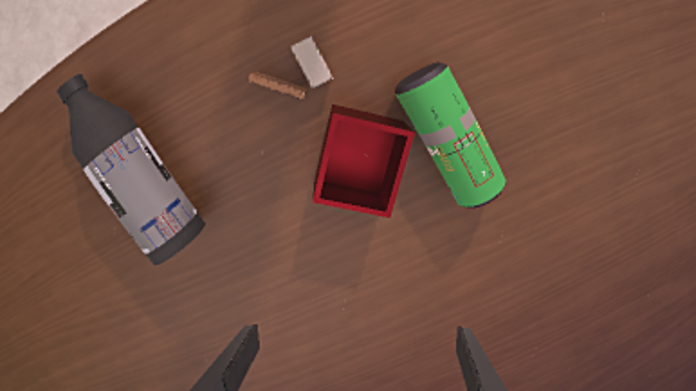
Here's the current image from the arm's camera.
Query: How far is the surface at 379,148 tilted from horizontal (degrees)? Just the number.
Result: 1
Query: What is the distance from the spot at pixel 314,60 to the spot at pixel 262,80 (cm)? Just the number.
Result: 5
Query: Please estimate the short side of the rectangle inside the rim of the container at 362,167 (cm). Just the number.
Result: 6
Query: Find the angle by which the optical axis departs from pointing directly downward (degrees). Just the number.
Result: 20
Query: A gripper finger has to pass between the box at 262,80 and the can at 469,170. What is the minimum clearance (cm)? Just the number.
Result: 8
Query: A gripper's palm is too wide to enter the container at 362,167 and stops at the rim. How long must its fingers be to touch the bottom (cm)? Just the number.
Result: 5
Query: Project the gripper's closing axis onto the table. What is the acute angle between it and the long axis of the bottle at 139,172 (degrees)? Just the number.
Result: 62
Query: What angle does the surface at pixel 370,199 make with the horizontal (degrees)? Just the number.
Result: 88
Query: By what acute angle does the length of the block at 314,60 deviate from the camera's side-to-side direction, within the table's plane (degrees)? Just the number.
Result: 63
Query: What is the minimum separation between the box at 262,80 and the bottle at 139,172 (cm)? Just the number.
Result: 11
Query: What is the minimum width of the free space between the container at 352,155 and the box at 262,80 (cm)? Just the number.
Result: 3
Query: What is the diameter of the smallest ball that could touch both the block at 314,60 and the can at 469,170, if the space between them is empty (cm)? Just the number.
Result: 6
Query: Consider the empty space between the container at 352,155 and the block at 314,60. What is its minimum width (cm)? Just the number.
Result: 2
